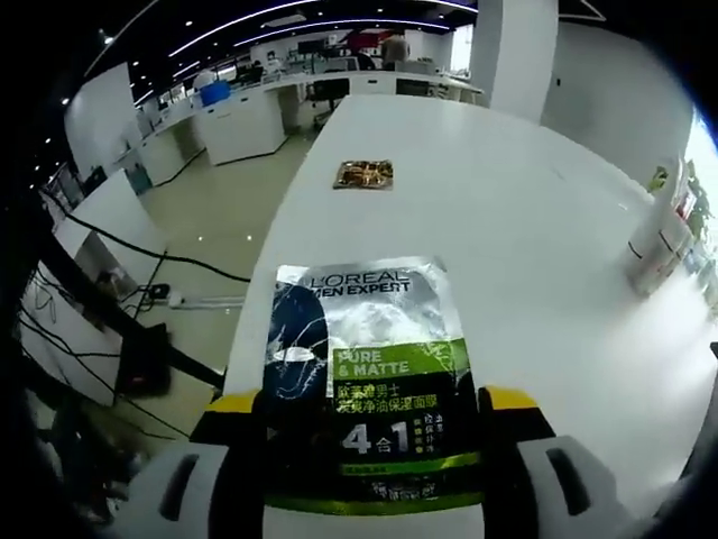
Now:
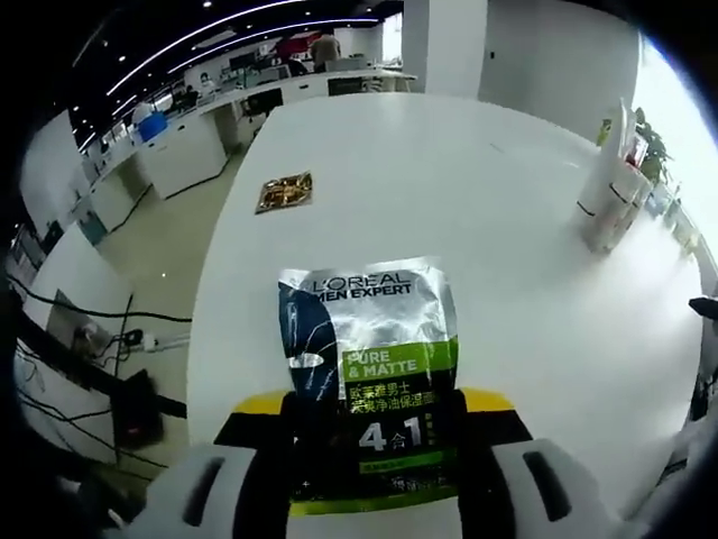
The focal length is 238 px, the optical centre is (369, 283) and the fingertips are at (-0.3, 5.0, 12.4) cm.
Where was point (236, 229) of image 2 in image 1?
[310, 200]
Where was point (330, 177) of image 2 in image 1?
[404, 170]
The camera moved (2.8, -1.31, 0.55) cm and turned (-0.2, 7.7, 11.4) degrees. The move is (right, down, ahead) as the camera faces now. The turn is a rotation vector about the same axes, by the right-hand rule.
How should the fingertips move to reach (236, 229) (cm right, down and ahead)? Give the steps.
Match in image 1: (310, 200)
Lens distortion: too large to triangulate
Estimated depth ≈ 20.7 cm
Right of the camera ≈ -13.4 cm
Down from the camera ≈ -5.4 cm
Offset = (right, down, depth) - fingertips = (-13.4, -5.4, 20.7) - (-0.3, 5.0, 12.4) = (-13.1, -10.4, 8.3) cm
If I closed now, would that point be between the fingertips? no
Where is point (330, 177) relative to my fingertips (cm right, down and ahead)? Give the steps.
Match in image 1: (404, 170)
Lens distortion: too large to triangulate
Estimated depth ≈ 25.4 cm
Right of the camera ≈ -4.5 cm
Down from the camera ≈ -12.3 cm
Offset = (right, down, depth) - fingertips = (-4.5, -12.3, 25.4) - (-0.3, 5.0, 12.4) = (-4.2, -17.3, 13.0) cm
If I closed now, would that point be between the fingertips? no
